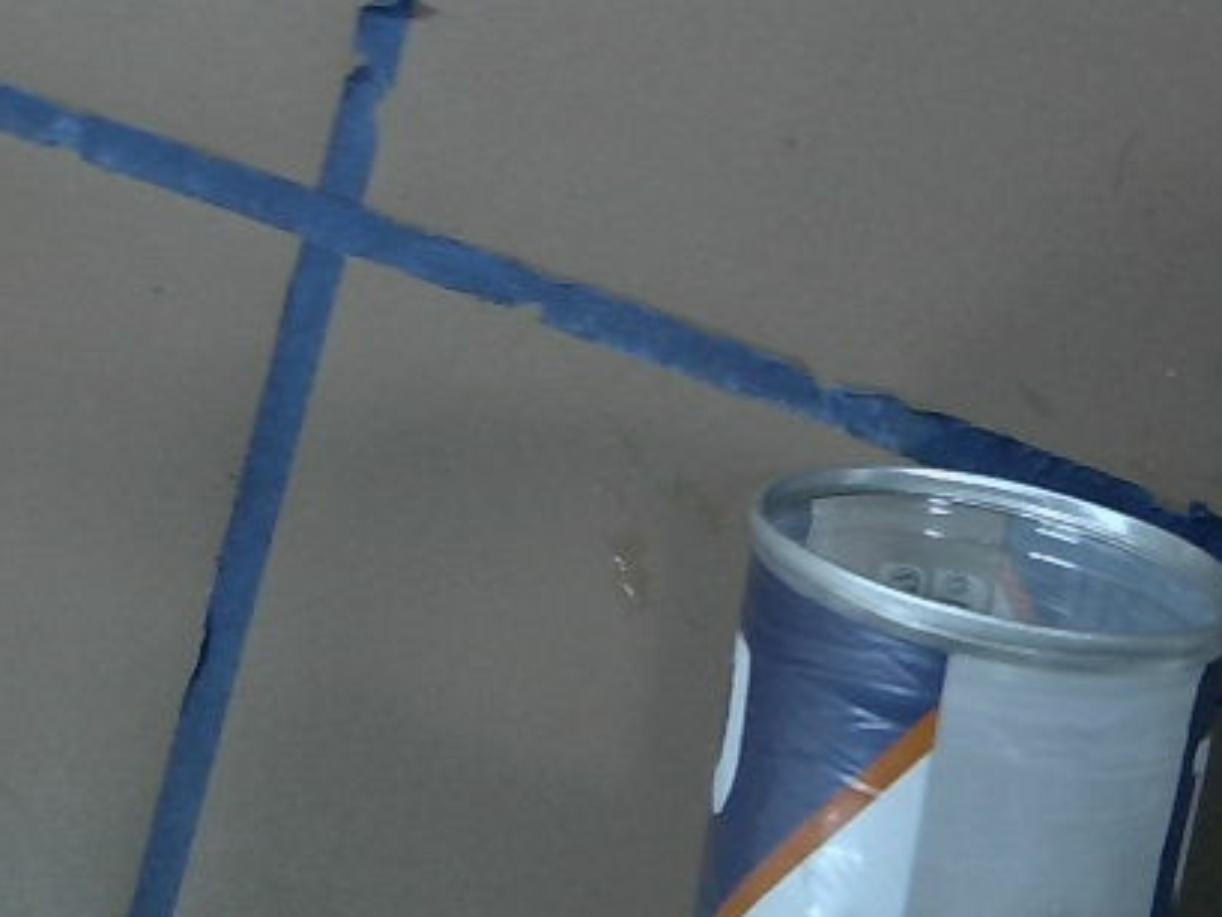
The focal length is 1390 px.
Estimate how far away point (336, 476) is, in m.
0.280
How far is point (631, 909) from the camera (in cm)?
27.7
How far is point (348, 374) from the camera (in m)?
0.277
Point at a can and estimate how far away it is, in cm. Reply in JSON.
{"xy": [969, 807], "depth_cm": 18.6}
